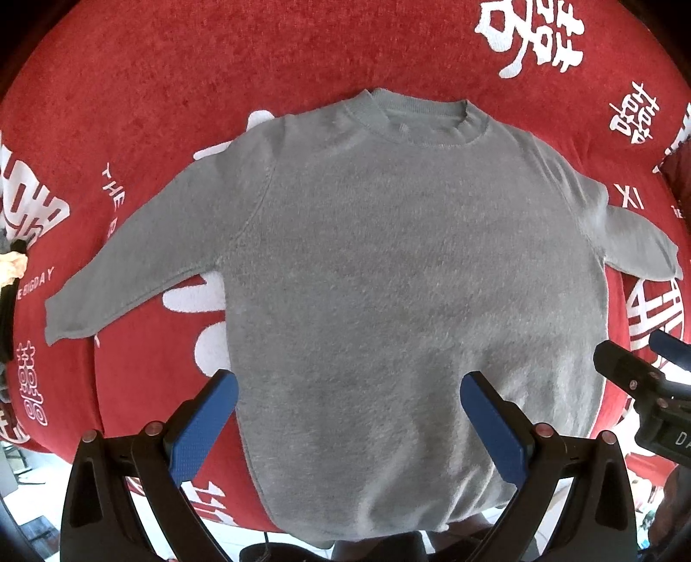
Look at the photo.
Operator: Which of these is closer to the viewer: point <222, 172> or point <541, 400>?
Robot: point <541, 400>
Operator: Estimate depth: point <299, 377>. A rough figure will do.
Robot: roughly 21cm
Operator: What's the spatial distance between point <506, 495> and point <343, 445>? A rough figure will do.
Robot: roughly 18cm
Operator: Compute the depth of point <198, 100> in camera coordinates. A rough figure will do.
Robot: roughly 20cm
